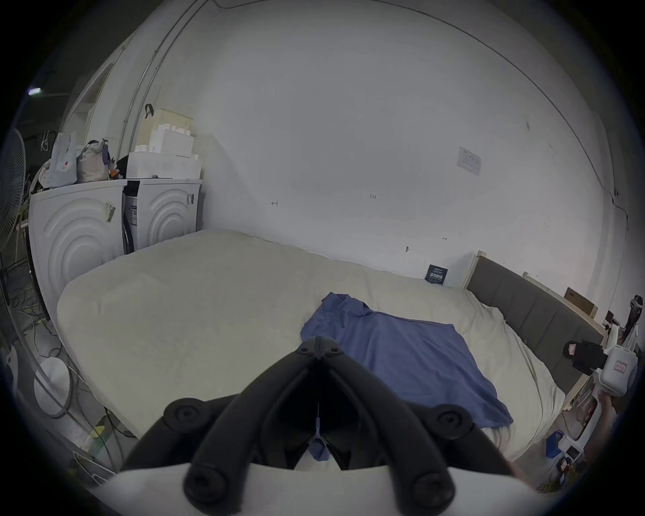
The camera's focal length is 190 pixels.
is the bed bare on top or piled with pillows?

no pillows, just a sheet and a cloth

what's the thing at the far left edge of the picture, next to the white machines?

it's a fan with a round wire cage.

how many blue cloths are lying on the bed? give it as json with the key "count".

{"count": 1}

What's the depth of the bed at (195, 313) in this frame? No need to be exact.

44 centimeters

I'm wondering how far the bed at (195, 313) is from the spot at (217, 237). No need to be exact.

74 centimeters

